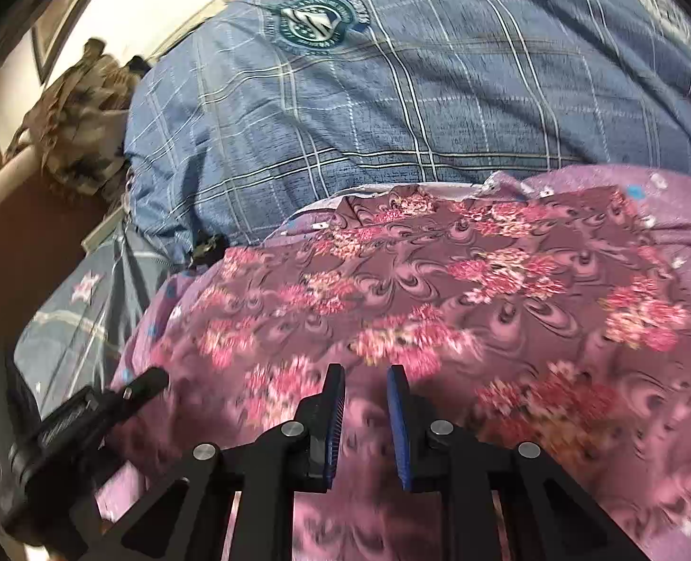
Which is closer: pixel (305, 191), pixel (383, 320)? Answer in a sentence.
Pixel (383, 320) is closer to the camera.
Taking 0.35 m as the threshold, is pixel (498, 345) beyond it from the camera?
no
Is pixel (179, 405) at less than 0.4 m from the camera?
yes
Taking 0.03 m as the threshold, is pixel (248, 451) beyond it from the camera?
yes
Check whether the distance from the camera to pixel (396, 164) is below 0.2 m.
no
